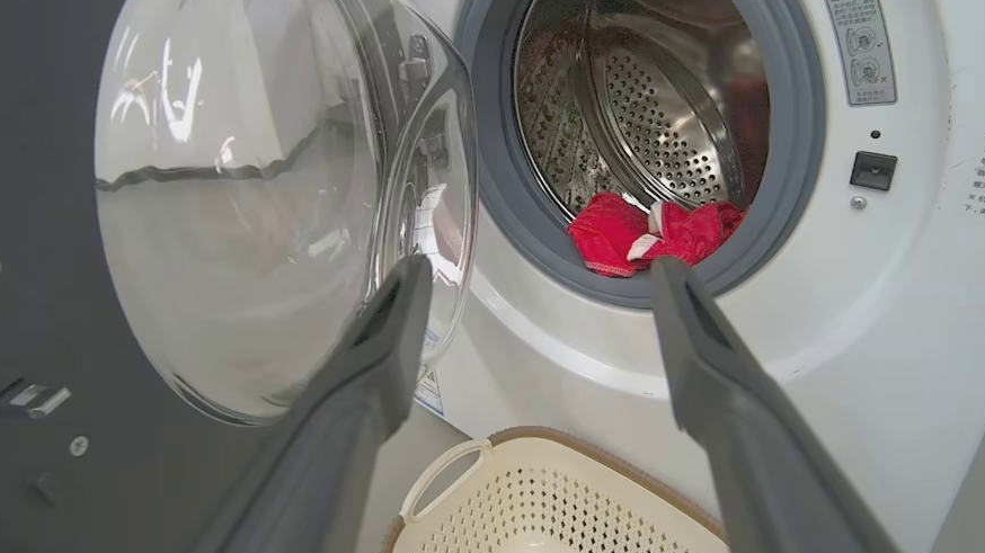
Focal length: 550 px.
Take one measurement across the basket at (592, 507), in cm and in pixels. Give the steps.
Physical span ≈ 27.2 cm
Edges: (402, 507), (698, 507)
Apparent span = 698 - 402 = 296 px
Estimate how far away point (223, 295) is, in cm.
25.7
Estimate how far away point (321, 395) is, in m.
0.08
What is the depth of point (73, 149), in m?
0.20
